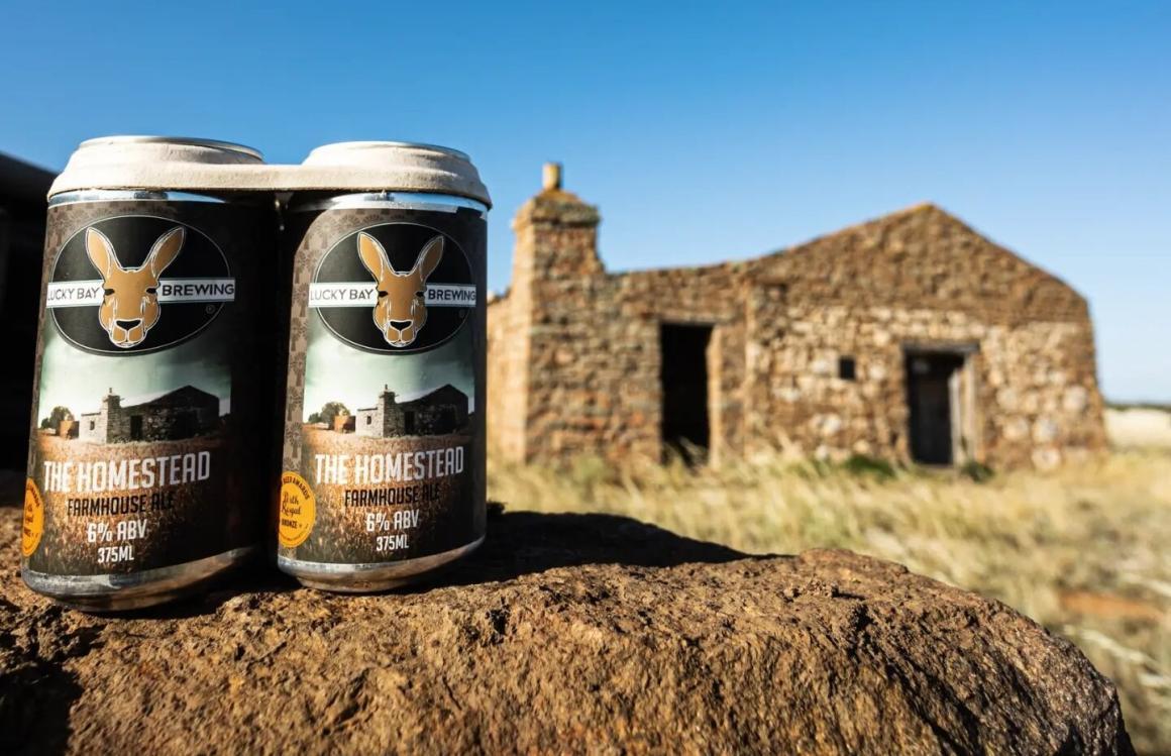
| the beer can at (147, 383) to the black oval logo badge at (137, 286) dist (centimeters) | 2.7 |
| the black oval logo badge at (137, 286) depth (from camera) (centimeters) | 24.2 |
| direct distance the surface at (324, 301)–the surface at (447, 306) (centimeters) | 3.6 |
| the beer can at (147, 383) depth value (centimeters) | 24.2 |
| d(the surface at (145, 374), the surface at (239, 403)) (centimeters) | 2.7 |
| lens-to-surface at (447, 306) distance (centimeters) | 26.3 |
